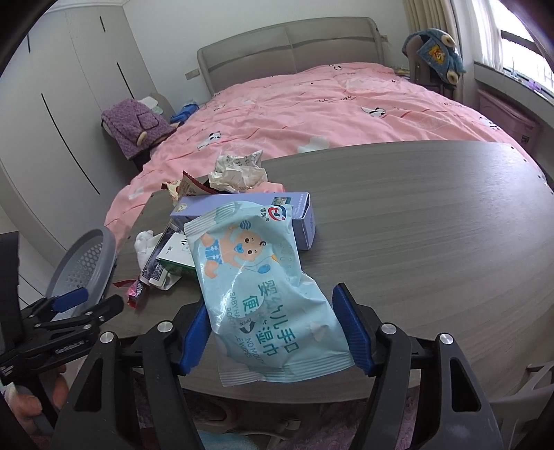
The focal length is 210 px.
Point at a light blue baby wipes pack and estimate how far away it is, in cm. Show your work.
Position in the image: (263, 287)
Endpoints: (205, 306), (314, 280)
Apparent size = √((314 − 205)² + (306 − 280)²) = 112 px
Physical size ≈ 5.4 cm
Distance = focal length × physical size / apparent size = 210 × 5.4 / 112 = 10.1 cm
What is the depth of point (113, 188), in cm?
128.2
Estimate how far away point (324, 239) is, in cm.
19.6
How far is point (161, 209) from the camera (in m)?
0.317
